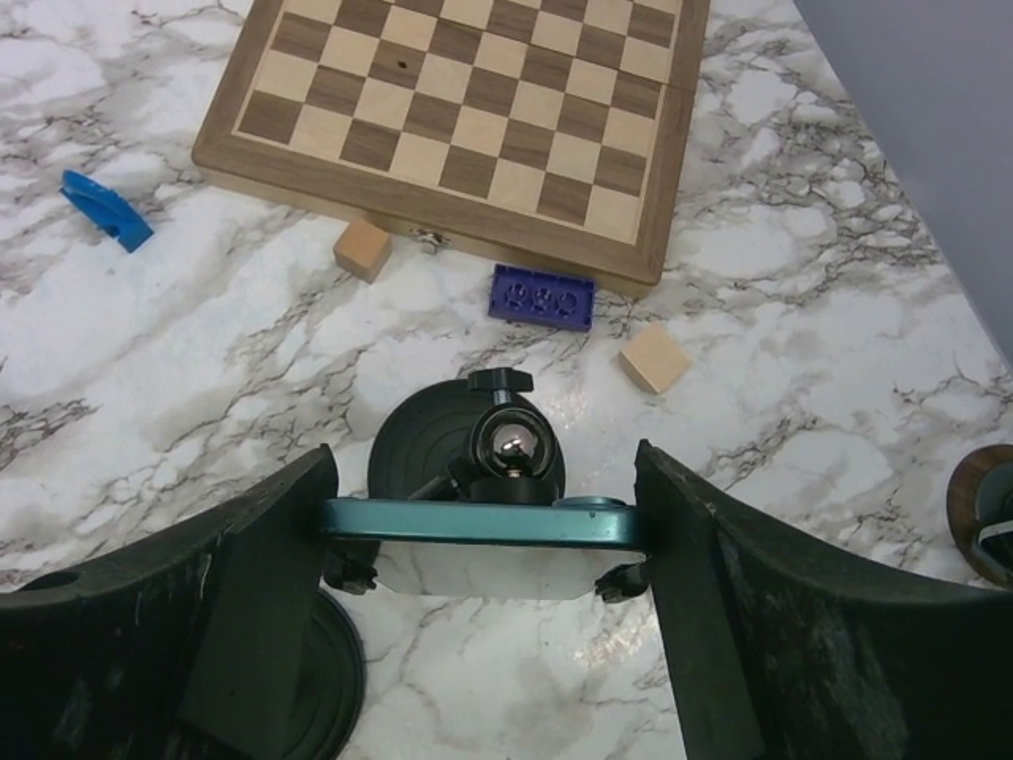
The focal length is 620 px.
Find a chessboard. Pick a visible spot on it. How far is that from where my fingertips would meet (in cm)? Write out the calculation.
Where the fingertips would meet: pixel (485, 465), depth ≈ 14.9 cm
Chessboard: pixel (512, 127), depth ≈ 39.1 cm
Forward = object depth − fingertip depth = 39.1 − 14.9 = 24.2 cm
Right of the fingertips ≈ 0.7 cm
Down from the fingertips ≈ -18.1 cm
Total distance = √(forward² + right² + down²) = √(24.2² + 0.7² + (-18.1)²) = 30.2 cm
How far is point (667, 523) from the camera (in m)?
0.12
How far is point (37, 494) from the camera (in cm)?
33.0
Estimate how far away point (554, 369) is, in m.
0.38
